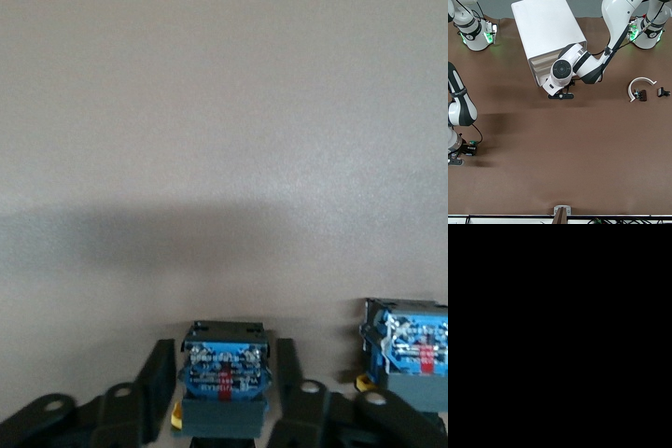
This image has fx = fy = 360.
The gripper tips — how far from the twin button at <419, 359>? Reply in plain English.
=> It measures 8.1 centimetres.
